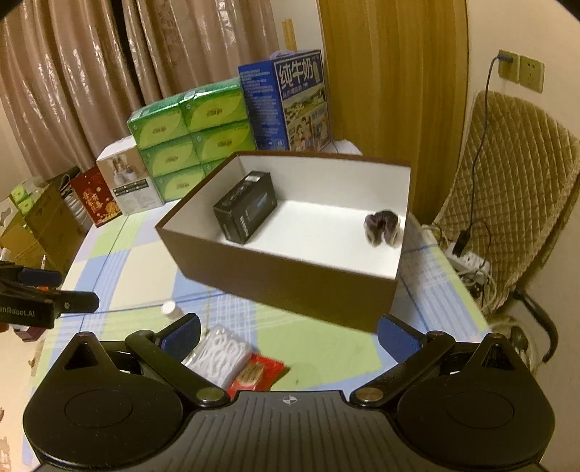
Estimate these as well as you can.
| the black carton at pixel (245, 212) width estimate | 3.4 inches |
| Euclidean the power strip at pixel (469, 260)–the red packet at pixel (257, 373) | 26.9 inches |
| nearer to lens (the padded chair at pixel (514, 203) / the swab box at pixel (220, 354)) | the swab box |
